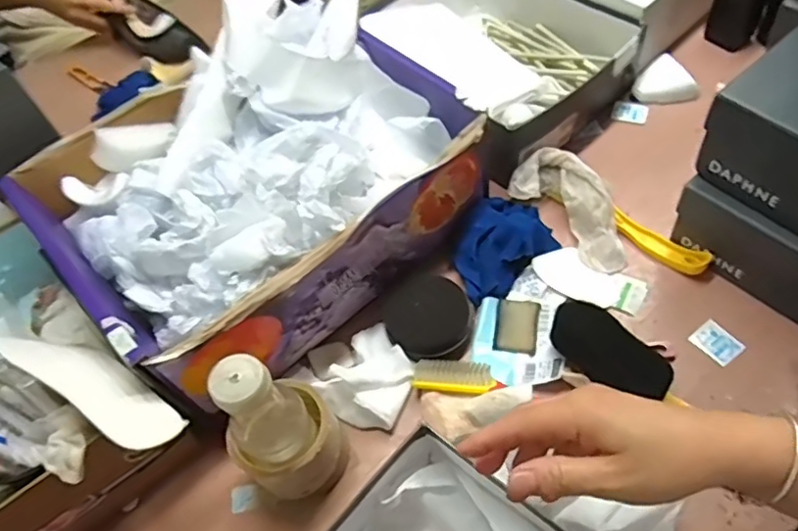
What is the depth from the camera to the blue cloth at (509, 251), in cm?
66.5
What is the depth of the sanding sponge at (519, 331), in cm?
63.6
